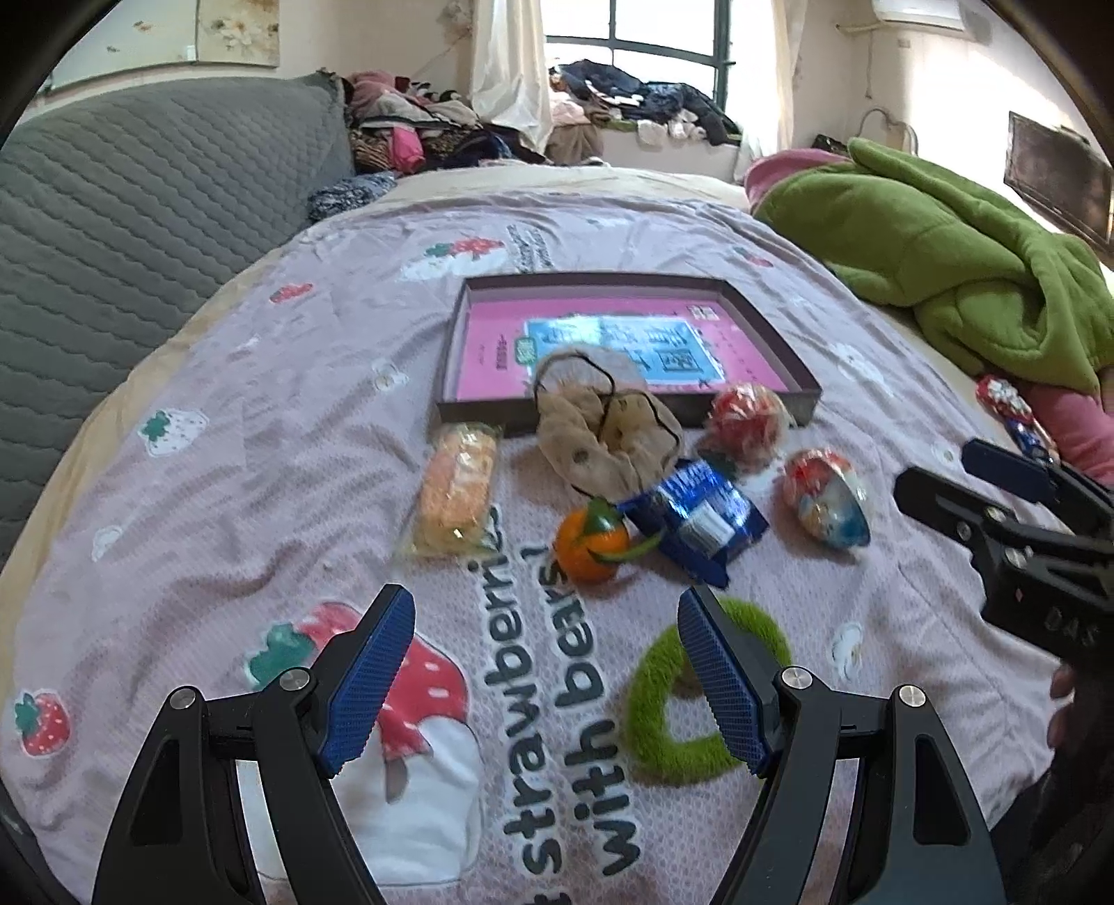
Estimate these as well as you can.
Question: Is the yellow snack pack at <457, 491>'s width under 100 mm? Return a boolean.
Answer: True

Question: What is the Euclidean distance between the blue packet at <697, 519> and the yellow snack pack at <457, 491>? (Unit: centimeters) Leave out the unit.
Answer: 12.9

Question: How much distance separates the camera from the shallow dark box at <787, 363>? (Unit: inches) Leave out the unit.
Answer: 13.4

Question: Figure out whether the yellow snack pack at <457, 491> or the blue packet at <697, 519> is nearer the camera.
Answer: blue packet

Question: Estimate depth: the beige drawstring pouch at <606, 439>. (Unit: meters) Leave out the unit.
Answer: 0.261

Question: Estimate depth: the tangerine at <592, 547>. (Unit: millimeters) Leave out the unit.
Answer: 204

